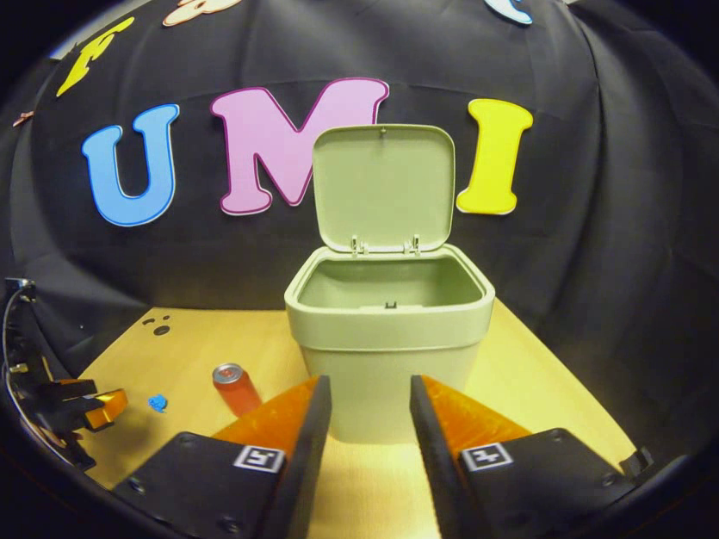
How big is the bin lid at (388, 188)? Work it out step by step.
Actual span ~ 19.4 cm
Opposite edges: (313, 188), (453, 188)
Apparent span = 453 - 313 = 140 px
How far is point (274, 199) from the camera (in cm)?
53.3
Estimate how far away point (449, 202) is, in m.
0.372
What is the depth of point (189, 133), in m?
0.427
